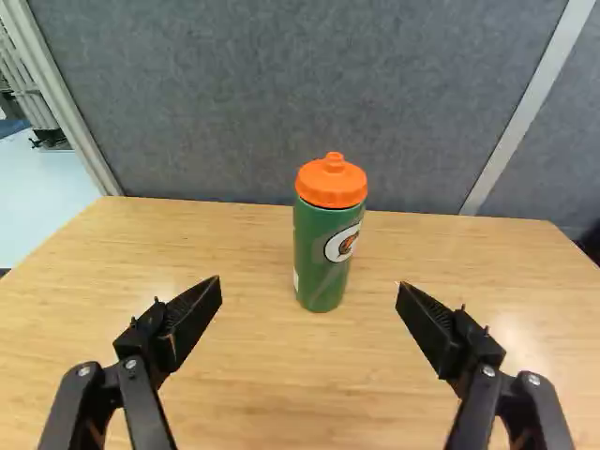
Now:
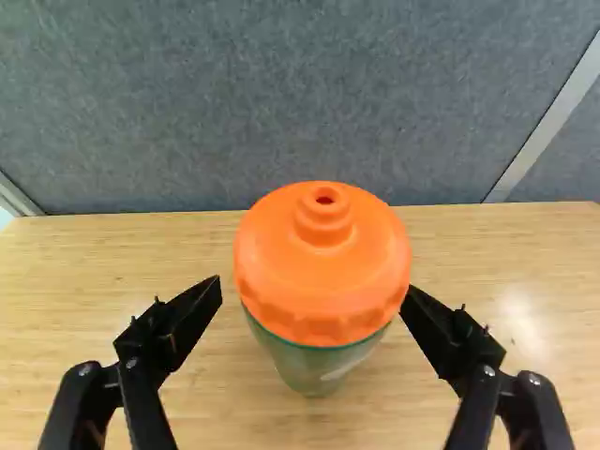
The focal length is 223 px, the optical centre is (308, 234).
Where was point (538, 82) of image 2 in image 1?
[487, 126]
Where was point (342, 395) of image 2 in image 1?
[336, 311]
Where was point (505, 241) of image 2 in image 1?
[468, 238]
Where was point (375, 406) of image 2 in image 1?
[358, 319]
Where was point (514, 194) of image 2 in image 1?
[482, 210]
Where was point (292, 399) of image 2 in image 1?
[303, 309]
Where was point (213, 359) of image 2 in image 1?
[251, 284]
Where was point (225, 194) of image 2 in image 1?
[262, 190]
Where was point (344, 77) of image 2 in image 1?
[354, 115]
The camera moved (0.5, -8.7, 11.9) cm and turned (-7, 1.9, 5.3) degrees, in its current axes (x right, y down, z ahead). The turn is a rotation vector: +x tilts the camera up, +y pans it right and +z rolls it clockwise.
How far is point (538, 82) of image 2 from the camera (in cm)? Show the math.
In image 1: (487, 126)
Lens distortion: too large to triangulate
Estimated depth ≈ 27.1 cm
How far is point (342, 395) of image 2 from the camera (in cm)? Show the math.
In image 1: (336, 311)
Lens distortion: small
Corrected for the turn = (336, 311) rotated by (7, -1.9, -5.3) degrees = (333, 279)
Shift in y = 279 - 395 = -116 px
Pixels from centre = 279 - 234 = 45 px
Depth = (focal length · move down - pixels from centre · move ahead) / shift = (223 · (-8.7) - 45 · 11.9) / (-116) = (-1940.1 - 535.5) / (-116) = -2475.6 / (-116) = 21.3 cm
